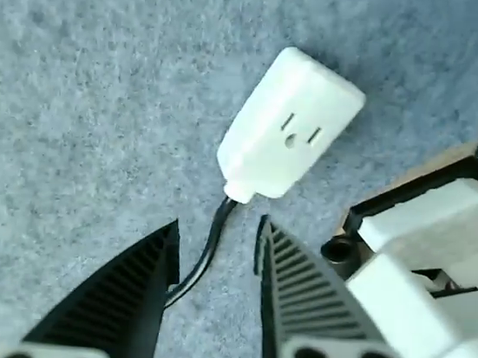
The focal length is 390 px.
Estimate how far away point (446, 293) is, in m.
0.17
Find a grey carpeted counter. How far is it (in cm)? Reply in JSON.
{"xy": [54, 102], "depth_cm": 13.3}
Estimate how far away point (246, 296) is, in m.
0.20
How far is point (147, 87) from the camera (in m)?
0.14
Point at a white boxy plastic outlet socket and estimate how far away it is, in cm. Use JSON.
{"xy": [287, 128], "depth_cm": 13.1}
